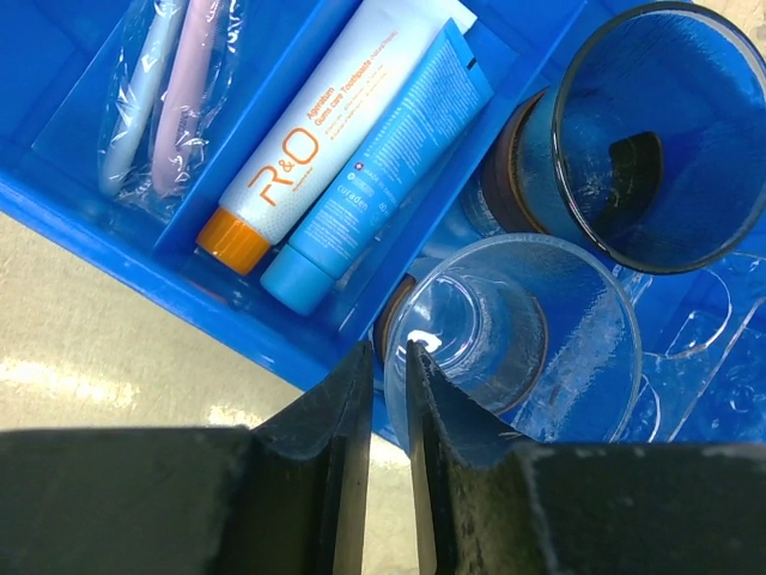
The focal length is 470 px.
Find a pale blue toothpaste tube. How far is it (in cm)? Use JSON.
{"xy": [448, 89], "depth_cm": 22.1}
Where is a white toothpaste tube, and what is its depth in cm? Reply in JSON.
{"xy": [387, 36], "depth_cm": 21.5}
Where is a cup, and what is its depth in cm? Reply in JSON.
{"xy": [634, 161], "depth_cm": 19.9}
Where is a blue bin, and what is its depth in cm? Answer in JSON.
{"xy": [60, 44], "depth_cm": 18.3}
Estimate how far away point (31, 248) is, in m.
0.215
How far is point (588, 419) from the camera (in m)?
0.171
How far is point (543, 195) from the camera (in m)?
0.158
